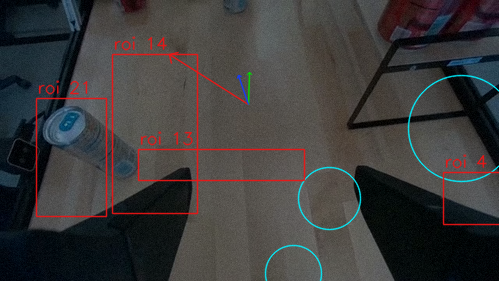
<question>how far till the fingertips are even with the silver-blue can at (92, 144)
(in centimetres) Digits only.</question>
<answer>19.0</answer>
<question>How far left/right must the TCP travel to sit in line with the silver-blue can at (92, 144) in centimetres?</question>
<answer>left: 20.1</answer>
